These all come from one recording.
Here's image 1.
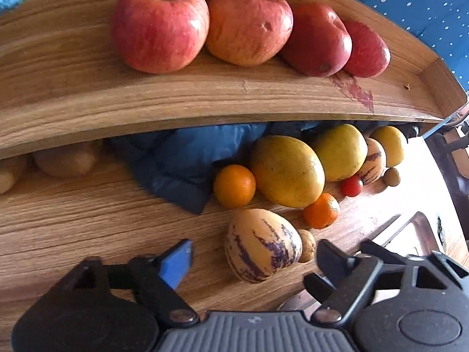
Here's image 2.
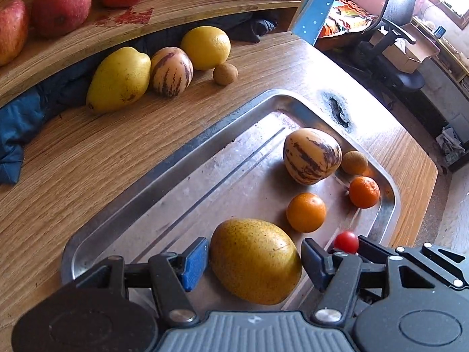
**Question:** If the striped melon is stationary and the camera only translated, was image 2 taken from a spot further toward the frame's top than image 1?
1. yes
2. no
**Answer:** 2

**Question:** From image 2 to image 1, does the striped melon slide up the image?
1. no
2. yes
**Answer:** 1

